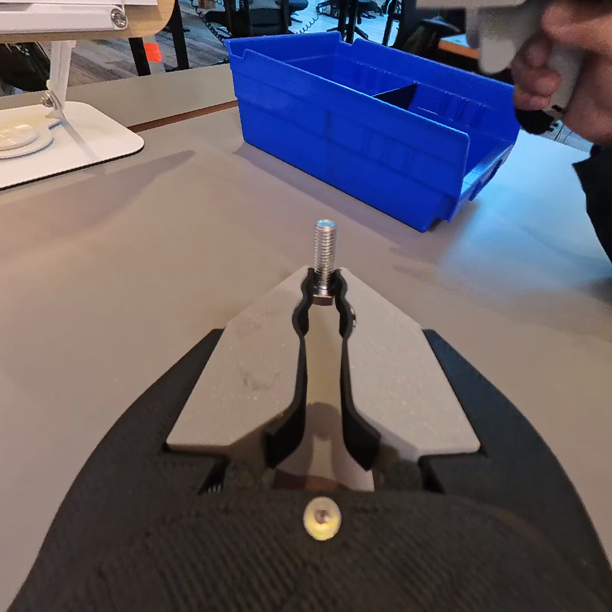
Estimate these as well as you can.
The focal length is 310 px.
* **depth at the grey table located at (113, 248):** 263 millimetres
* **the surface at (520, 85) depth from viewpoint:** 228 millimetres
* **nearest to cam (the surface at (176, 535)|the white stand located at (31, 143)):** The surface at (176, 535)
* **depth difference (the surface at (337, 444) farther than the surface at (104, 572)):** 131 millimetres
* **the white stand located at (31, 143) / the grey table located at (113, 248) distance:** 192 millimetres
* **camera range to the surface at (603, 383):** 216 millimetres
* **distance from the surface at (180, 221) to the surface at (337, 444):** 232 millimetres
